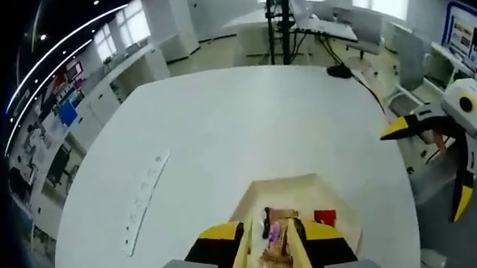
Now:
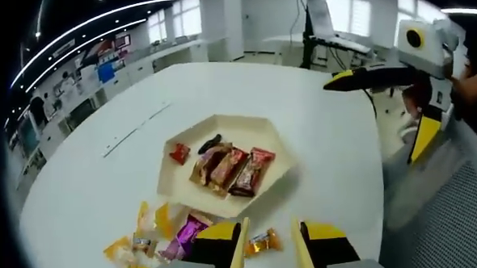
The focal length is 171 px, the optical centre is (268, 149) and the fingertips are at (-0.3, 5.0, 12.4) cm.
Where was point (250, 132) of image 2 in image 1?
[295, 190]
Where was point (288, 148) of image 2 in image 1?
[345, 201]
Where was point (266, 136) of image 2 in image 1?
[315, 191]
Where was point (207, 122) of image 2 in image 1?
[246, 194]
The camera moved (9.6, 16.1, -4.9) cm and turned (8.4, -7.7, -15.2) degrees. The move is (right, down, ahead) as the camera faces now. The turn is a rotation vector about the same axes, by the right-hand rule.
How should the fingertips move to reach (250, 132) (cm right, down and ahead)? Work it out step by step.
Match in image 1: (295, 190)
Lens distortion: small
With the camera's turn undone = (295, 190) rotated by (-8.4, 7.7, 15.2) degrees = (305, 228)
Shift in y = 228 − 132 = 96 px
Pixels from centre = 228 − 149 = 79 px
Depth = (focal length × move down − pixels from centre × move ahead) / shift = (171 × 16.1 − 79 × (-4.9)) / 96 = (2753.1 − (-387.1)) / 96 = 3140.2 / 96 = 32.7 cm
Right of the camera = (x − centre x) × depth / focal length = (250 − 268) × 32.7 / 171 = -3.4 cm
Down from the camera = (y − centre y) × depth / focal length = (132 − 149) × 32.7 / 171 = -3.3 cm
Offset = (right, down, depth) − fingertips = (-3.4, -3.3, 32.7) − (-0.3, 5.0, 12.4) = (-3.1, -8.3, 20.3) cm
Would the fingertips close on that exact spot? no
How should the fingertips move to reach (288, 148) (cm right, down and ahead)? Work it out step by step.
Match in image 1: (345, 201)
Lens distortion: too large to triangulate
Estimated depth ≈ 25.0 cm
Right of the camera = (x − centre x) × depth / focal length = (288 − 268) × 25.0 / 171 = 2.9 cm
Down from the camera = (y − centre y) × depth / focal length = (148 − 149) × 25.0 / 171 = -0.1 cm
Offset = (right, down, depth) − fingertips = (2.9, -0.1, 25.0) − (-0.3, 5.0, 12.4) = (3.2, -5.1, 12.6) cm
Would the fingertips close on that exact spot? no
